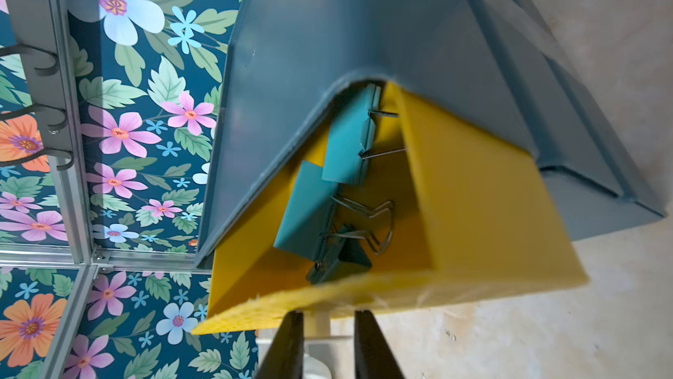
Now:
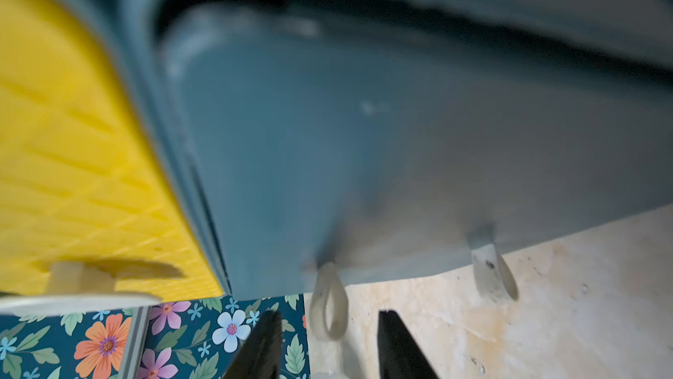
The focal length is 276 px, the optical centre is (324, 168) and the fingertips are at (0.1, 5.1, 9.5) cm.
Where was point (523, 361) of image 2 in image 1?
[485, 329]
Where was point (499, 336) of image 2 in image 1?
[470, 314]
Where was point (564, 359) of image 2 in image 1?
[512, 325]
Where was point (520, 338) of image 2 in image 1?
[485, 314]
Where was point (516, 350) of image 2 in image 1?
[481, 323]
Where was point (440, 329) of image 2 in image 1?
[421, 313]
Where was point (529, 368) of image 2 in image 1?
[488, 333]
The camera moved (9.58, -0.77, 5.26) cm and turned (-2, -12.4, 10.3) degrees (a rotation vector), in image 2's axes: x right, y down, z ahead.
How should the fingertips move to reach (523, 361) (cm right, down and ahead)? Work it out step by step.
Match in image 1: (485, 329)
Lens distortion: small
Corrected for the turn = (485, 329) rotated by (2, 12.4, -10.3) degrees = (606, 303)
Parallax in x = 606 - 523 = 83 px
Pixels from centre = 606 - 324 = 282 px
Depth = (focal length * move right - pixels from centre * move ahead) / parallax = (276 * 9.58 - 282 * 5.26) / 83 = (2644.08 - 1483.32) / 83 = 1160.76 / 83 = 14.0 cm
Right of the camera: about 10.1 cm
Down from the camera: about 9.2 cm
From the fingertips = (right, down, depth) - fingertips = (10.1, 9.2, 14.0) - (0.1, 5.1, 9.5) = (10.0, 4.1, 4.5) cm
Is that point where the fingertips would close? no
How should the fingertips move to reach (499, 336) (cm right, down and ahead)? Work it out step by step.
Match in image 1: (470, 314)
Lens distortion: small
Corrected for the turn = (470, 314) rotated by (2, 12.4, -10.3) degrees = (583, 287)
Parallax in x = 583 - 499 = 84 px
Pixels from centre = 583 - 324 = 259 px
Depth = (focal length * move right - pixels from centre * move ahead) / parallax = (276 * 9.58 - 259 * 5.26) / 84 = (2644.08 - 1362.34) / 84 = 1281.74 / 84 = 15.3 cm
Right of the camera: about 9.8 cm
Down from the camera: about 8.8 cm
From the fingertips = (right, down, depth) - fingertips = (9.8, 8.8, 15.3) - (0.1, 5.1, 9.5) = (9.7, 3.7, 5.8) cm
Is that point where the fingertips would close? no
